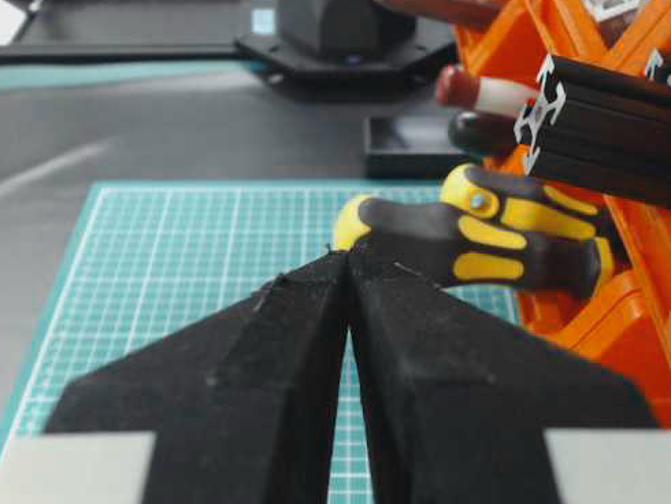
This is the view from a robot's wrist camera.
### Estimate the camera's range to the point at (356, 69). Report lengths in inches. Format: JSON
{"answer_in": 26.3}

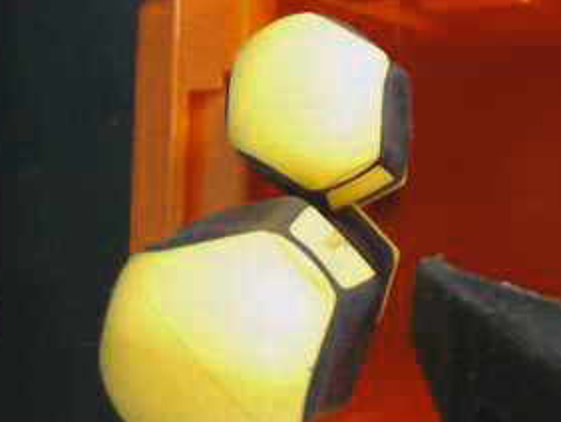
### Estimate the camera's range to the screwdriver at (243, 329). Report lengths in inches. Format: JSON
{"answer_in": 5.5}

